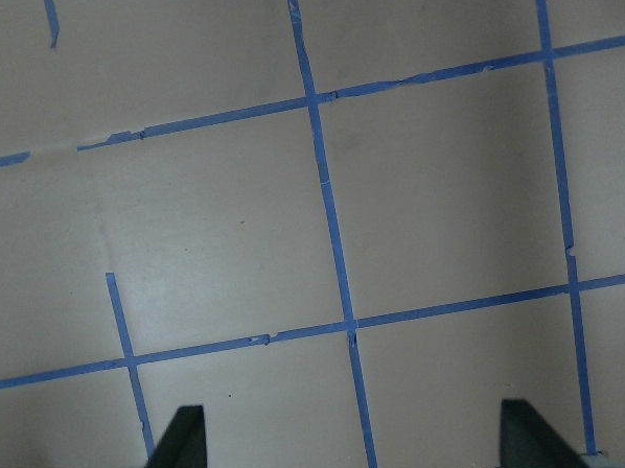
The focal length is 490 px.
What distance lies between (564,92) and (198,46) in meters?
0.372

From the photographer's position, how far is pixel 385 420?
53.8cm

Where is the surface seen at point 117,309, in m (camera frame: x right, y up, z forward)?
(-0.214, -0.083, 0.532)

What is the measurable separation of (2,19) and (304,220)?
37.3cm

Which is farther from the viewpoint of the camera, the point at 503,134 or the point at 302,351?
the point at 302,351

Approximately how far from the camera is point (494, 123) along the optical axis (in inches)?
19.43

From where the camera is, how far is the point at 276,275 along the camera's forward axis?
1.712 ft

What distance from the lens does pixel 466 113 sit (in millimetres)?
493

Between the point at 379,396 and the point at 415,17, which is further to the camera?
the point at 379,396

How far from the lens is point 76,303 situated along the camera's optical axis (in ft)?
1.751

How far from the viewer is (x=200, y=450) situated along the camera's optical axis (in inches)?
5.44

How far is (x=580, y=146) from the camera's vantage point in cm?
49.3

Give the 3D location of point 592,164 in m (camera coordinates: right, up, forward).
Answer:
(0.285, 0.071, 0.495)

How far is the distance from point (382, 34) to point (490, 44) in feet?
0.355

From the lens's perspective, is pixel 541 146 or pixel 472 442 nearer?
pixel 541 146

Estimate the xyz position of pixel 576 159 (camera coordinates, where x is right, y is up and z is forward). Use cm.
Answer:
(26.9, 7.6, 49.5)

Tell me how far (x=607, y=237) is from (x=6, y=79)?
646 mm

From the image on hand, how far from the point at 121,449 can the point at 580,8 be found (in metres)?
0.677

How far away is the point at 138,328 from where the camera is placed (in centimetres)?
53.5

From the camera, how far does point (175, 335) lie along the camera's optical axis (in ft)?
1.753

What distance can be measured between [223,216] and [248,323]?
0.391ft
